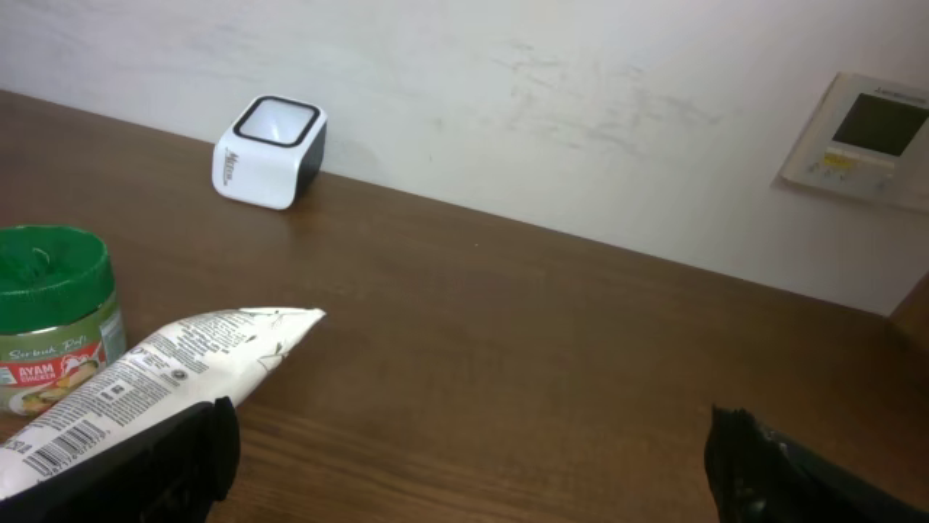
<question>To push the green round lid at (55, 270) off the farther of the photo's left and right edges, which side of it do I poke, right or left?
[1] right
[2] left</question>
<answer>2</answer>
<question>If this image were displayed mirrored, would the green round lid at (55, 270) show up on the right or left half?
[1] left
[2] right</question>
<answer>2</answer>
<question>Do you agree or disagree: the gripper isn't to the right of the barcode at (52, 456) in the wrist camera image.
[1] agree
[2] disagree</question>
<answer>2</answer>
